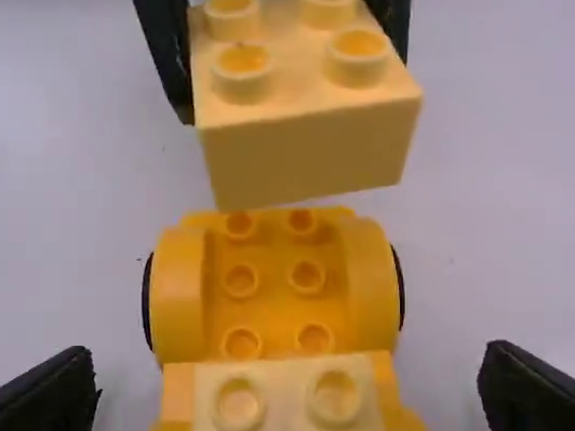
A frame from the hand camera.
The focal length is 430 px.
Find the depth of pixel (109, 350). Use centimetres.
11.6
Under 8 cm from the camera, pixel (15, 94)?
No.
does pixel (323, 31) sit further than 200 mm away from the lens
No.
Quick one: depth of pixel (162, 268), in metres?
0.096
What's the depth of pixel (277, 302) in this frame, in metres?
0.102
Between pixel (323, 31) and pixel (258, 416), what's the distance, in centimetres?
6.4
